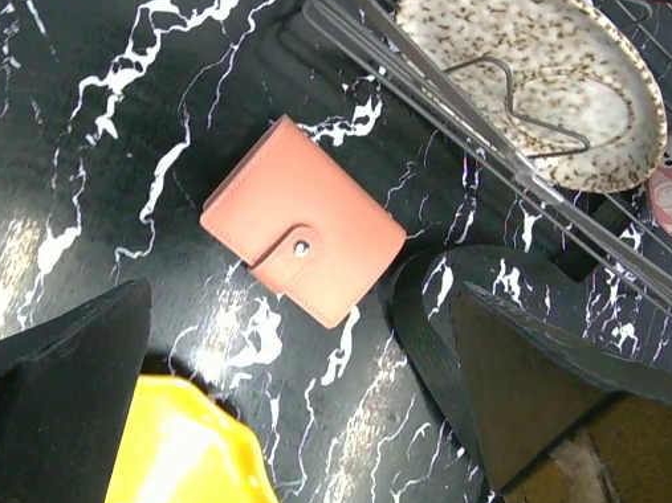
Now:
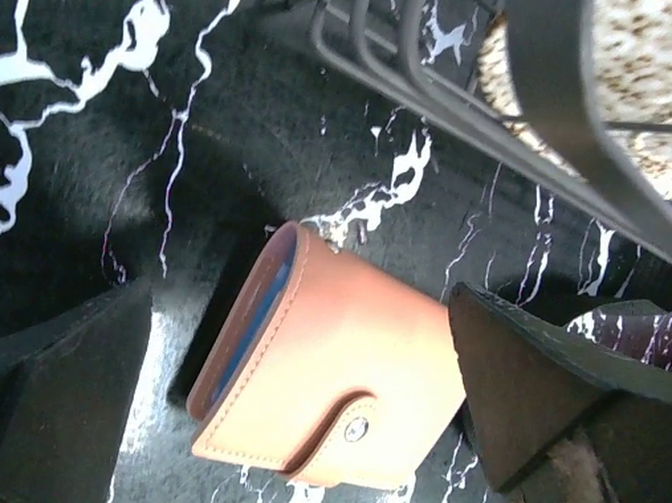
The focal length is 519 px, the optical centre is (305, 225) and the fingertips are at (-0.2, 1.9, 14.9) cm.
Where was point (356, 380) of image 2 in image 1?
[305, 217]
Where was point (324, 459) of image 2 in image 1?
[277, 262]
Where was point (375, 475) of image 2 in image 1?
[314, 302]
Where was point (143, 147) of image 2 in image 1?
[212, 57]
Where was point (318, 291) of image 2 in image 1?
[288, 150]
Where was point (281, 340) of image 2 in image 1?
[260, 171]
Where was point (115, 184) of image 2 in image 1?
[195, 71]
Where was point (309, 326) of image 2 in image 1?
[278, 170]
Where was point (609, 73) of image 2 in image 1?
[468, 51]
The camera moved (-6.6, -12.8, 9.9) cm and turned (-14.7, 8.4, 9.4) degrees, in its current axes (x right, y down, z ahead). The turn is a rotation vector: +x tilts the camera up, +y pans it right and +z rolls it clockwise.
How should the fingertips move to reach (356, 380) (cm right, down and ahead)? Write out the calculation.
In image 1: (305, 217)
Lens distortion: small
Without the rotation = (305, 217) rotated by (14.7, -8.4, -9.4) degrees = (214, 86)
Parallax in y = 86 - 380 = -294 px
Pixels from centre = 86 - 225 = -139 px
Depth = (focal length × move down - pixels from centre × move ahead) / parallax = (519 × (-12.8) - (-139) × 9.9) / (-294) = (-6643.2 - (-1376.1)) / (-294) = -5267.1 / (-294) = 17.9 cm
Right of the camera = (x - centre x) × depth / focal length = (356 - 305) × 17.9 / 519 = 1.8 cm
Down from the camera = (y - centre y) × depth / focal length = (380 - 225) × 17.9 / 519 = 5.3 cm
Offset = (right, down, depth) - fingertips = (1.8, 5.3, 17.9) - (-0.2, 1.9, 14.9) = (2.0, 3.4, 3.0) cm
Between the fingers? no
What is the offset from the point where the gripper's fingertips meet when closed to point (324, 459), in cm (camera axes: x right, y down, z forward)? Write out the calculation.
In image 1: (277, 262)
Lens distortion: small
Without the rotation = (277, 262) rotated by (14.7, -8.4, -9.4) degrees = (194, 138)
Parallax in y = 138 - 459 = -321 px
Pixels from centre = 138 - 225 = -87 px
Depth = (focal length × move down - pixels from centre × move ahead) / parallax = (519 × (-12.8) - (-87) × 9.9) / (-321) = (-6643.2 - (-861.3)) / (-321) = -5781.9 / (-321) = 18.0 cm
Right of the camera = (x - centre x) × depth / focal length = (324 - 305) × 18.0 / 519 = 0.7 cm
Down from the camera = (y - centre y) × depth / focal length = (459 - 225) × 18.0 / 519 = 8.1 cm
Offset = (right, down, depth) - fingertips = (0.7, 8.1, 18.0) - (-0.2, 1.9, 14.9) = (0.9, 6.2, 3.1) cm
Between the fingers? no
